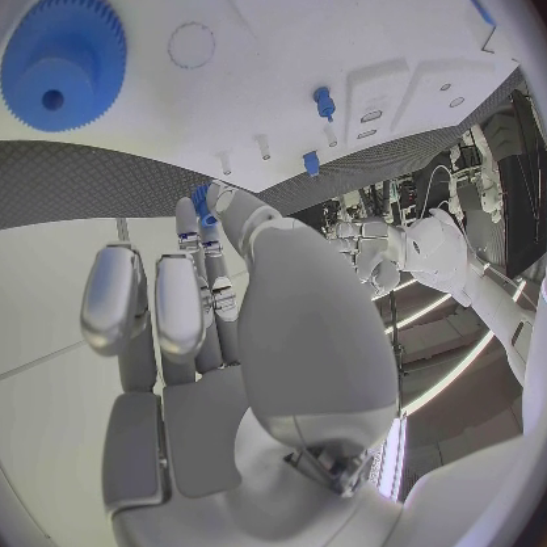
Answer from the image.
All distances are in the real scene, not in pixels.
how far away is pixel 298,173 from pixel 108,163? 26.9 cm
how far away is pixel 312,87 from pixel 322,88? 0.9 cm
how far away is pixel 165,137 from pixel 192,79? 5.1 cm
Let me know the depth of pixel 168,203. 22.5 cm
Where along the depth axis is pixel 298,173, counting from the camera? 28.3 cm
